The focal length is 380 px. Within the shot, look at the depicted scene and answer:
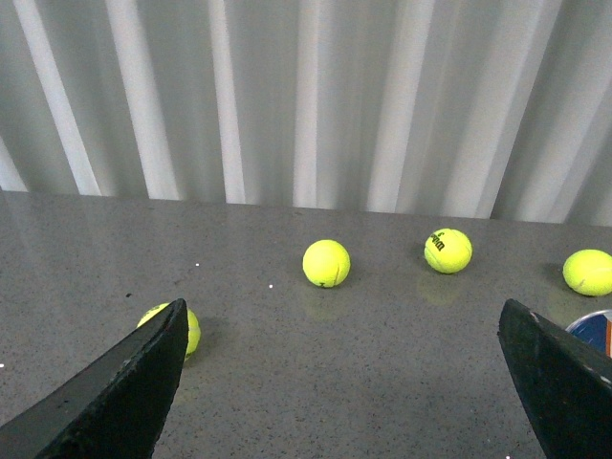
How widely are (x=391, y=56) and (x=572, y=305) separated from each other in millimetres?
467

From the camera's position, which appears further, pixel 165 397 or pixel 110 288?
pixel 110 288

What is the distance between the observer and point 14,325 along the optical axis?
461 mm

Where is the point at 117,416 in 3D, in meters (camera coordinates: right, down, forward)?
(-0.034, 0.033, 0.069)

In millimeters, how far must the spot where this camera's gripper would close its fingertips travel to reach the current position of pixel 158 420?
49

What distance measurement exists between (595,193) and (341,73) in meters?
0.526

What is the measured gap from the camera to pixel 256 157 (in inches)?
28.11

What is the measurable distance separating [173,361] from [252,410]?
32.7 centimetres

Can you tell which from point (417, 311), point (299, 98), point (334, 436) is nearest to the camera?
point (334, 436)

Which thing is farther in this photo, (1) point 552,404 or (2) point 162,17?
(2) point 162,17

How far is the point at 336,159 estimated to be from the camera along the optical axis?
27.58 inches

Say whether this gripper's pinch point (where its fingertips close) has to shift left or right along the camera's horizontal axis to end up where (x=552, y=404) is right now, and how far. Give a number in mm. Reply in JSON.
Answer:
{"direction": "right", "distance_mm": 44}

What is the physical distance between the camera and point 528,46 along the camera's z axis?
0.585 m

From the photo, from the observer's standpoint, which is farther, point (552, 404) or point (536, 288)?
point (536, 288)

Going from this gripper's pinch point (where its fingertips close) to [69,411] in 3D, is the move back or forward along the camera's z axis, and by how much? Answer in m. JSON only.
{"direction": "back", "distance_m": 0.039}

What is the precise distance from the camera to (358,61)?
626mm

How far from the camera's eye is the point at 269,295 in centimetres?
53.4

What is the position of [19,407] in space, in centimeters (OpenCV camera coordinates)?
(-28.0, 16.9, 37.1)

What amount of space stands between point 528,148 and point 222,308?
23.72 inches

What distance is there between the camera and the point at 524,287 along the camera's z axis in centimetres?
57.8

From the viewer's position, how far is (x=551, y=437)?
0.082m

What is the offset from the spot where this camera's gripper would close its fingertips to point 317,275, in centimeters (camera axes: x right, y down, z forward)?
(0.8, 3.5, 42.5)

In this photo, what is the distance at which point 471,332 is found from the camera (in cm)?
49.1

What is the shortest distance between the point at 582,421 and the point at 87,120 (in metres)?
0.809

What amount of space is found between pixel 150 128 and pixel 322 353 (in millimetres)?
512

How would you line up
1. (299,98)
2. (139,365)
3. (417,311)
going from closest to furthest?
(139,365) < (417,311) < (299,98)

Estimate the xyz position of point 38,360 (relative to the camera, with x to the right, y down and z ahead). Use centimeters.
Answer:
(-29.5, 13.9, 41.7)
